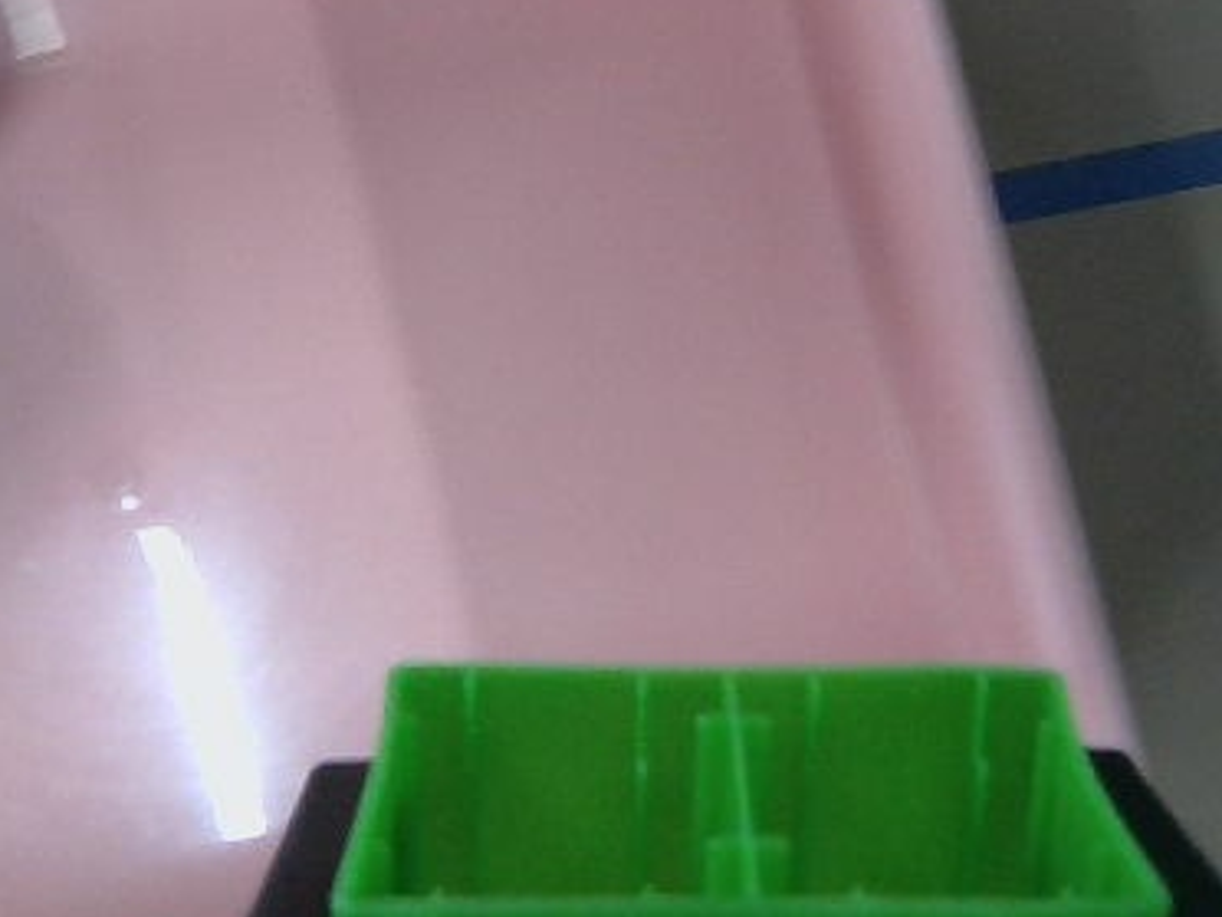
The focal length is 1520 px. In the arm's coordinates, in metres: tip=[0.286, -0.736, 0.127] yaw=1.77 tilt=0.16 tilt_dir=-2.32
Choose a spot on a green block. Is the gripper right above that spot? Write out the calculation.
Green block: pixel (852, 862)
Going straight down, the gripper lands at: (717, 833)
Gap right in the image ≈ 0.014 m
Gap up in the image ≈ 0.001 m
Image right, in the arm's axes = (cos(yaw), sin(yaw)) = (cos(1.77), sin(1.77)) = (-0.198, 0.980)
Image up, in the arm's axes = (-sin(yaw), cos(yaw)) = (-0.980, -0.198)
Move = gap right × image right + gap up × image up = 0.014 × (-0.198, 0.980) + 0.001 × (-0.980, -0.198) = (-0.004, 0.014) m
Goal = tip + move = (0.286, -0.736) + (-0.004, 0.014) = (0.282, -0.722) m
Distance to move = √((-0.004)² + 0.014²) = 0.015 m
Lined up (within 0.02 m)? 0.015 < 0.02, so yes
